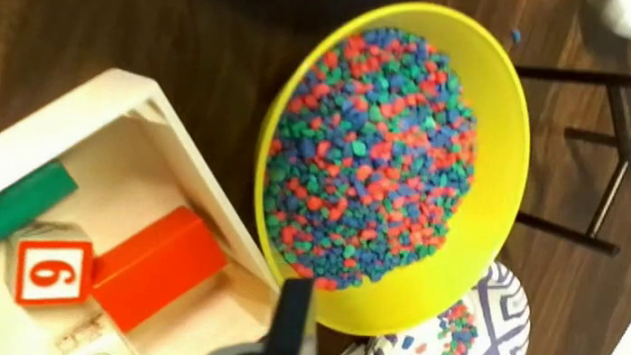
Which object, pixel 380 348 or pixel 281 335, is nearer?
pixel 281 335

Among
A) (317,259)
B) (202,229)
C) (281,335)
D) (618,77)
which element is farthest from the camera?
(618,77)

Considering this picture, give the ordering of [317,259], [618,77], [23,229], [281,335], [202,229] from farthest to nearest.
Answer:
[618,77] → [317,259] → [202,229] → [23,229] → [281,335]

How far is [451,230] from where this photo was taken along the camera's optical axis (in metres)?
0.404

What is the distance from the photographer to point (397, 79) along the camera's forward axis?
1.176 ft

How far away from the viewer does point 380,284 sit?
1.273 ft

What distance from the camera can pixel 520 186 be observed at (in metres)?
0.386

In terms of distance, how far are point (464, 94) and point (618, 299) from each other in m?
0.320

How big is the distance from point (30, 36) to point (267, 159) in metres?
0.114

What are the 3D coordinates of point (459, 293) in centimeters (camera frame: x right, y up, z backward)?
(8.5, -6.8, -37.9)

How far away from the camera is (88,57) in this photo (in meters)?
0.314

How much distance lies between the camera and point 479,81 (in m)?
0.377

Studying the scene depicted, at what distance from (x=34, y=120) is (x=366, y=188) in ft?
0.527

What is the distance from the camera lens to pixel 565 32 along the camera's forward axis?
1.553 feet

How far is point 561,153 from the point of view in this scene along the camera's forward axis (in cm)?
50.1

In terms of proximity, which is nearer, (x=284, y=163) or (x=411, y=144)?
(x=284, y=163)

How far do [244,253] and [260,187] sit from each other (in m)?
0.041

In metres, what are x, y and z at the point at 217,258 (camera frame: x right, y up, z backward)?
(-0.049, -0.041, -0.333)

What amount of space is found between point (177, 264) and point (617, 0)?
347 mm

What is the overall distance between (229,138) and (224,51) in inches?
1.76

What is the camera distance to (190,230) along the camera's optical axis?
32.3 cm

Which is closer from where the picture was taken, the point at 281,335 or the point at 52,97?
the point at 281,335

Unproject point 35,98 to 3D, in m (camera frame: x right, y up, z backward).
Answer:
(-0.123, 0.034, -0.307)
